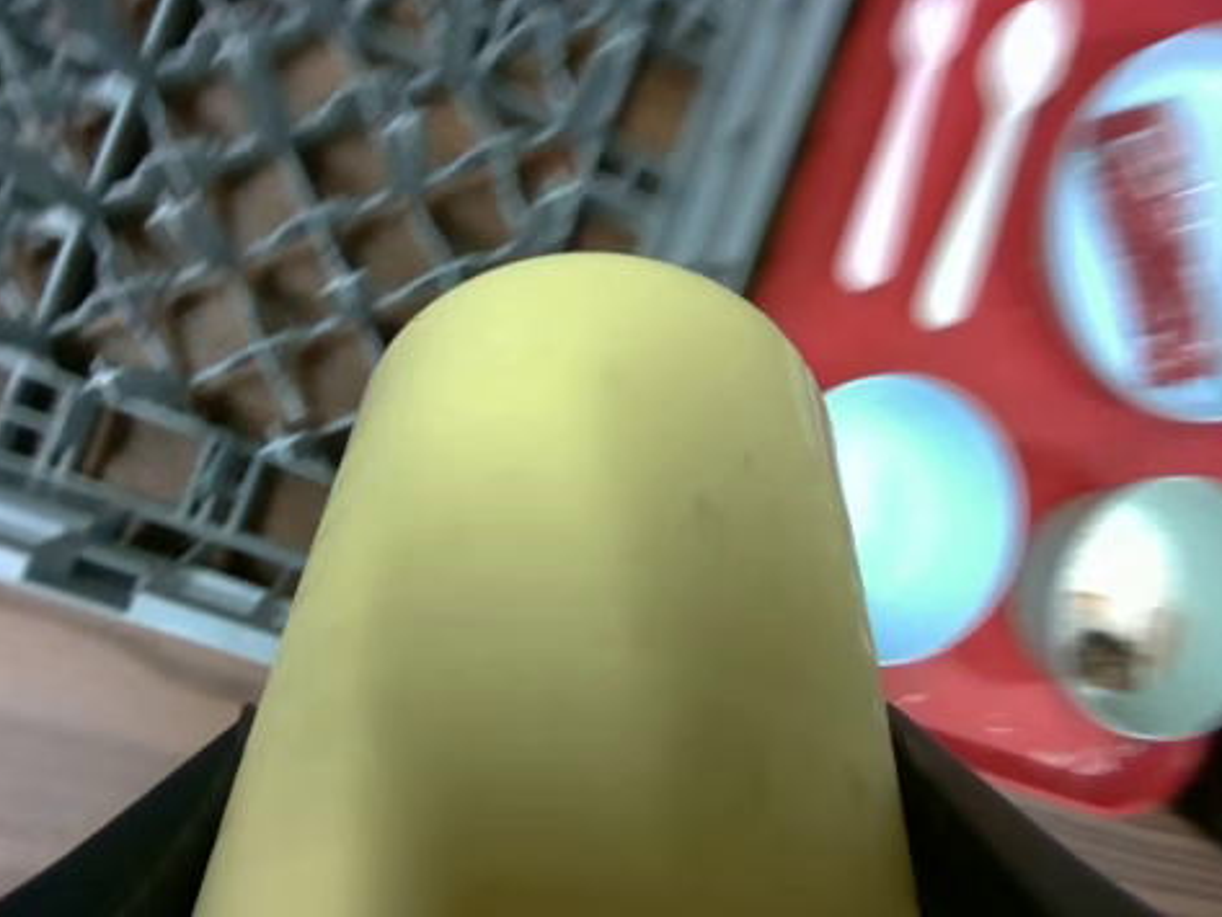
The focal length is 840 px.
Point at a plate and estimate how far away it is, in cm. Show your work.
Position in the image: (926, 455)
Endpoints: (910, 374), (964, 637)
Size in pixels = sqrt((964 - 910)**2 + (637 - 374)**2) = 268 px
Real size ~ 11.3 cm
Distance = focal length * real size / size in pixels = 840 * 11.3 / 268 = 35.4 cm
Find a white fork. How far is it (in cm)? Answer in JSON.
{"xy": [931, 24], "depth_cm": 37.5}
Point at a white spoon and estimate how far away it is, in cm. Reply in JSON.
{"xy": [1024, 60], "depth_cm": 38.2}
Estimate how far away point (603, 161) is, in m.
0.344
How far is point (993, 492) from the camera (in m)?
0.351
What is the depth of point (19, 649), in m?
0.320
